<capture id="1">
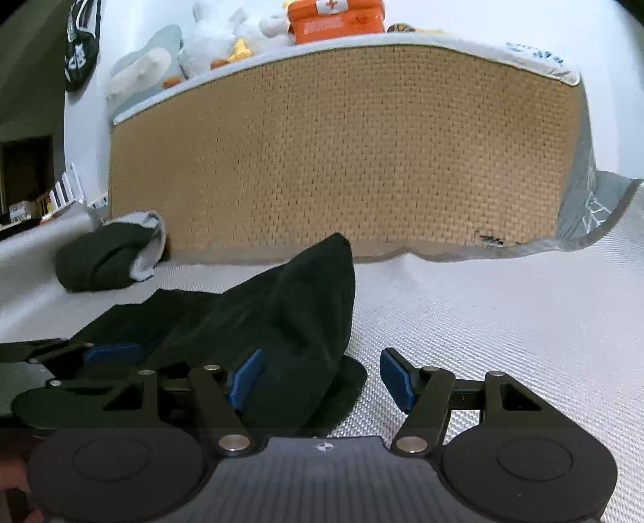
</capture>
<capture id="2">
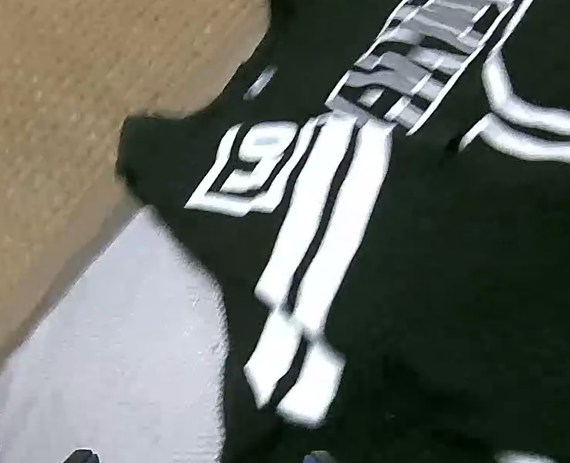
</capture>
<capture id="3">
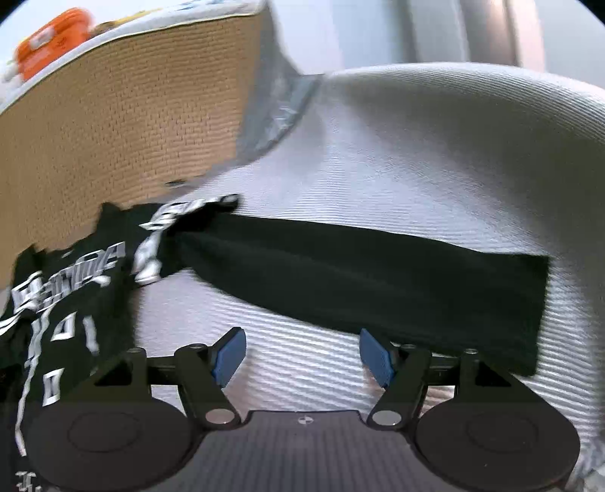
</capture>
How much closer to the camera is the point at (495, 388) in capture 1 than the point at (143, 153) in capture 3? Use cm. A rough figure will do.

37 cm.

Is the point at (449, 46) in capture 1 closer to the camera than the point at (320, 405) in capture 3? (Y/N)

N.

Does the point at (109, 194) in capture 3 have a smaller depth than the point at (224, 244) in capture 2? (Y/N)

N.

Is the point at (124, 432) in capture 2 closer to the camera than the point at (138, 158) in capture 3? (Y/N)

Y.

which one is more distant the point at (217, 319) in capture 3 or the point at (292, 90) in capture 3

The point at (292, 90) in capture 3.

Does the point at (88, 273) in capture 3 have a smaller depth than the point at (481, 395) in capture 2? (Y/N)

N.

